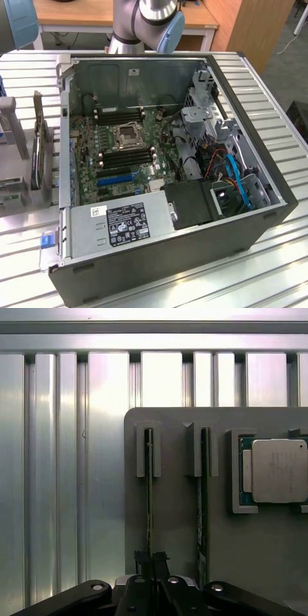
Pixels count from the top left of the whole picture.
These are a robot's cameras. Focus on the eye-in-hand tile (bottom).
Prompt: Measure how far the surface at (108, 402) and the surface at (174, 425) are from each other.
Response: 2.0 inches.

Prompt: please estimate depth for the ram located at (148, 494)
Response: 6.7 inches.

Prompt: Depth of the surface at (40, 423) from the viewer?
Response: 7.3 inches.

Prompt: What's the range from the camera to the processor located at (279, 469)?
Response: 6.8 inches.

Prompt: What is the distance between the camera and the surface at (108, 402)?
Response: 7.4 inches.

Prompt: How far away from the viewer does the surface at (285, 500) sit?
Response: 6.8 inches.

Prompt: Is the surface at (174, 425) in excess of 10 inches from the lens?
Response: No.

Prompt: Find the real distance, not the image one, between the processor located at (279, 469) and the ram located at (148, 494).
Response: 3.5 inches.

